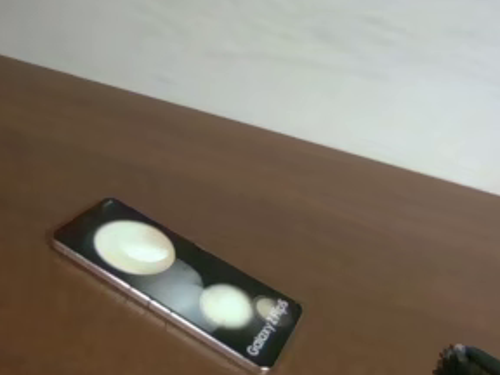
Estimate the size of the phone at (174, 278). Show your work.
Actual size: about 16.4 cm
Edges: (75, 219), (285, 344)
Apparent size = sqrt((285 - 75)^2 + (344 - 219)^2) = 244 px
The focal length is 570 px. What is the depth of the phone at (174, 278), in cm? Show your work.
Distance from the camera = focal length * actual size / apparent size = 570 * 16.4 / 244 = 38.3 cm
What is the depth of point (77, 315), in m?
0.332
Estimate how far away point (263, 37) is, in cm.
58.0
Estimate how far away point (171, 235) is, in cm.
40.9
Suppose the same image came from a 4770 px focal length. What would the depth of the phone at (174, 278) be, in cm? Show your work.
Distance from the camera = focal length * actual size / apparent size = 4770 * 16.4 / 244 = 320.6 cm
